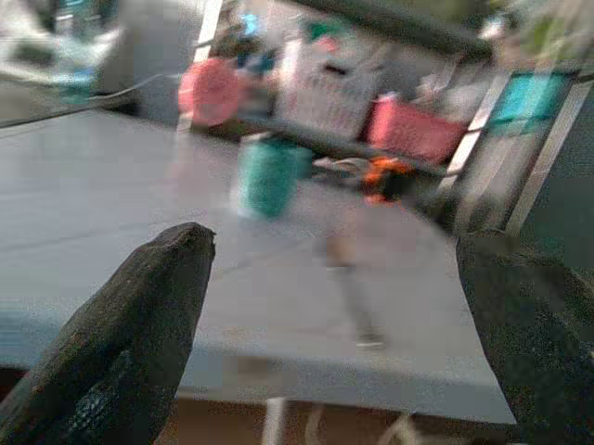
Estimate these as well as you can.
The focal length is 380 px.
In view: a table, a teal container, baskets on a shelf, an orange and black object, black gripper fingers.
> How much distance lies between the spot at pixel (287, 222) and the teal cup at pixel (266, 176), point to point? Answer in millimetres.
68 millimeters
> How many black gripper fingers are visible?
two
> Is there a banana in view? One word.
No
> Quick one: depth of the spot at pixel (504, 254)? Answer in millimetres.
82 millimeters
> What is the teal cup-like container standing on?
the pale tabletop
